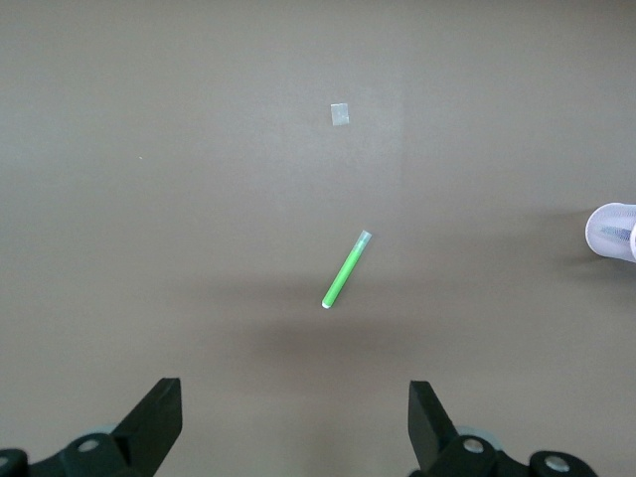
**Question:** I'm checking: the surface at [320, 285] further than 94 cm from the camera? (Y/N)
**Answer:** N

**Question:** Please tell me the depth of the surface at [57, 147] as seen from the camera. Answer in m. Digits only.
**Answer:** 0.572

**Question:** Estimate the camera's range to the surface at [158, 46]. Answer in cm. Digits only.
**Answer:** 54.9

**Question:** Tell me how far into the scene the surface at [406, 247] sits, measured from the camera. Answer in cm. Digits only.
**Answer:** 58.3

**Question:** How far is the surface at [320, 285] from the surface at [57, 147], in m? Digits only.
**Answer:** 0.447

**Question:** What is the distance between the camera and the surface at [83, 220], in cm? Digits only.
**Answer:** 58.6

